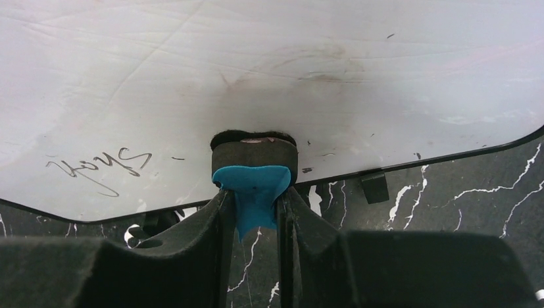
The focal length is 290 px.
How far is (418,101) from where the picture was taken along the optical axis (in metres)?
0.110

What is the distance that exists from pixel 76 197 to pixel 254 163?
0.122 meters

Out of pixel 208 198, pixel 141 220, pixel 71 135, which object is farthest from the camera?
pixel 141 220

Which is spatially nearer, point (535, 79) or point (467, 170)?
point (535, 79)

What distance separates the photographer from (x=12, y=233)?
26.1 centimetres

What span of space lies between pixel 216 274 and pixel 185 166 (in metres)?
0.073

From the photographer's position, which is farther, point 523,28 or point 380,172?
point 380,172

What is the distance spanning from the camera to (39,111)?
0.108 meters

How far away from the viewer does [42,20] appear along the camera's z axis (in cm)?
8.0

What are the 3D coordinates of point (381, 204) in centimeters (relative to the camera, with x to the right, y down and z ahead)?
(7.2, 3.3, 18.7)

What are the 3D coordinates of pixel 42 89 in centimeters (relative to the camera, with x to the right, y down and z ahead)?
(-8.0, -2.3, 9.9)

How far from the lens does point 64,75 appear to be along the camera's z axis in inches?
3.72

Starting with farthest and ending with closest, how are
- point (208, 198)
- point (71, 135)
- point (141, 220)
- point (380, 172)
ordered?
point (141, 220) → point (208, 198) → point (380, 172) → point (71, 135)

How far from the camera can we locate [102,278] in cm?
3.3

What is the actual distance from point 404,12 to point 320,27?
0.024m

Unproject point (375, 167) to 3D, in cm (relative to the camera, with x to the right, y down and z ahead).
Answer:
(5.5, 0.7, 15.1)

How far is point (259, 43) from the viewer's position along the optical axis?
0.090 meters

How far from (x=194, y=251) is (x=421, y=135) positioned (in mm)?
112

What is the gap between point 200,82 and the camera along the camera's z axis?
0.102 m

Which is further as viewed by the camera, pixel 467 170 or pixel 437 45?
pixel 467 170

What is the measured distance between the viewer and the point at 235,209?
13.1cm

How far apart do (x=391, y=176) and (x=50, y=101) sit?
0.180 meters

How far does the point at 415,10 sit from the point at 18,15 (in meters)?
0.112
